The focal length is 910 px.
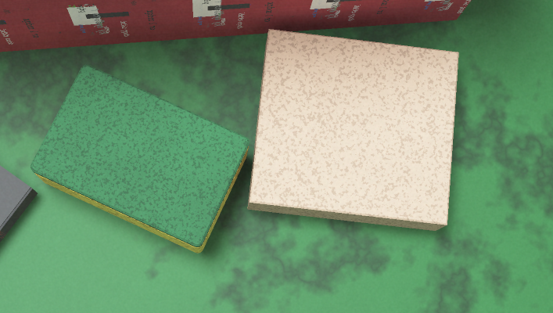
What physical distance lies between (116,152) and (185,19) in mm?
78

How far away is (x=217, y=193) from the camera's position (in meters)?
0.44

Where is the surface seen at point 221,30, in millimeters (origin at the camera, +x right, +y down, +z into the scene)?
(-29, -67, 486)

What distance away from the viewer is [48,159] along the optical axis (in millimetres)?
441

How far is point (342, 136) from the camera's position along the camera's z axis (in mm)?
464

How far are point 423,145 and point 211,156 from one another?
10.9cm

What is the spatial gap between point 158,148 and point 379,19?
142mm

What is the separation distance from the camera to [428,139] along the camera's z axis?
46.7 centimetres

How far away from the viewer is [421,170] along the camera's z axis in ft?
1.52

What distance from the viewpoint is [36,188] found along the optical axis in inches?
18.60

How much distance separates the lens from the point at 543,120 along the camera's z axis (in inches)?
19.71

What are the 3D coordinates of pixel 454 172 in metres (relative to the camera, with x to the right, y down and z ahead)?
(0.096, 0.009, 0.491)

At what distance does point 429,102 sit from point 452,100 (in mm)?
12

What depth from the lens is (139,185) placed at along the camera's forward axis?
1.448ft

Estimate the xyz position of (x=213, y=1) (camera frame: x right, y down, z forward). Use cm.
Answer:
(-3.1, -7.5, 44.4)

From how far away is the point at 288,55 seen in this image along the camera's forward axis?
470 millimetres
